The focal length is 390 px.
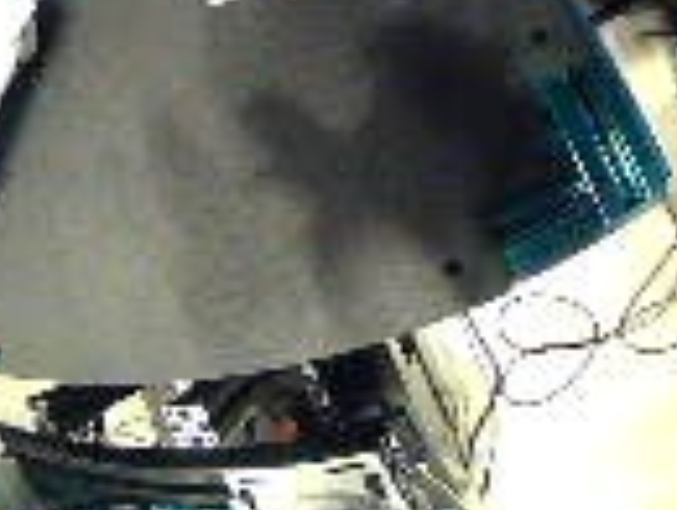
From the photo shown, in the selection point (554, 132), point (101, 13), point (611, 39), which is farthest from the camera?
point (611, 39)

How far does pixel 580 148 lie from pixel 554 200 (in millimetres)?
32

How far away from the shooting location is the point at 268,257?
0.718 feet

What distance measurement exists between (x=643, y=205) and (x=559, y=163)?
0.195 ft

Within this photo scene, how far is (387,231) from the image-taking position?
0.204 m

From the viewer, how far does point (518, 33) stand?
0.561ft

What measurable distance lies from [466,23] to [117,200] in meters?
0.235

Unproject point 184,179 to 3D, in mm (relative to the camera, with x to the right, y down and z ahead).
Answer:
(-88, -37, 224)

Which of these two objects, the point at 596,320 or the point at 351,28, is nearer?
the point at 351,28

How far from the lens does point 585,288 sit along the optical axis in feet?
3.263

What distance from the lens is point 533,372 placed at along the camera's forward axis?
107.2 cm

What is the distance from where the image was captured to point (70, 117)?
240 mm

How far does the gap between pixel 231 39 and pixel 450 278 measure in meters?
0.181

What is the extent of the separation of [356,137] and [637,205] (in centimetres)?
16.1

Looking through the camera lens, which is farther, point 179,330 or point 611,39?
point 611,39

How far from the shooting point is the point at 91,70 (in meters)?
0.232

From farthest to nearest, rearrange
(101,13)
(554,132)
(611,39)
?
(611,39)
(101,13)
(554,132)

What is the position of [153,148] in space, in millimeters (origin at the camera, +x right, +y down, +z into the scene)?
(-112, -54, 227)

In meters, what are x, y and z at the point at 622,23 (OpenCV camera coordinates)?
(0.824, -0.566, 0.801)

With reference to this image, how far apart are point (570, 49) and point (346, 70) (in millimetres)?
126

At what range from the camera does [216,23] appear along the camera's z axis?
0.207m

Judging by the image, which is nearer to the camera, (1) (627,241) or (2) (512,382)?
(1) (627,241)

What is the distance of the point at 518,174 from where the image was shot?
185 millimetres
